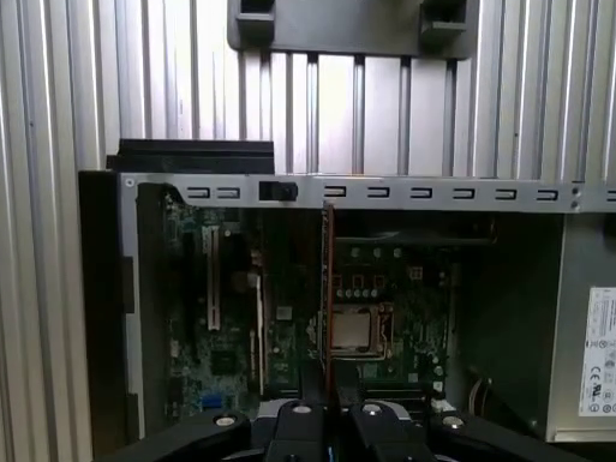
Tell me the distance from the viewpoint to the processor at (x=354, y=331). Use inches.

Roughly 16 inches.

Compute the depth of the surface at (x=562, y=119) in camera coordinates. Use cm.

42 centimeters.

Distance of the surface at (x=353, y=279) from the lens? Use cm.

About 40 centimeters.

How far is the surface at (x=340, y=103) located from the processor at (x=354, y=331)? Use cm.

Estimated: 20 centimeters.

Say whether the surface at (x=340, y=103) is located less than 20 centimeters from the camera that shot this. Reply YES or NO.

NO.

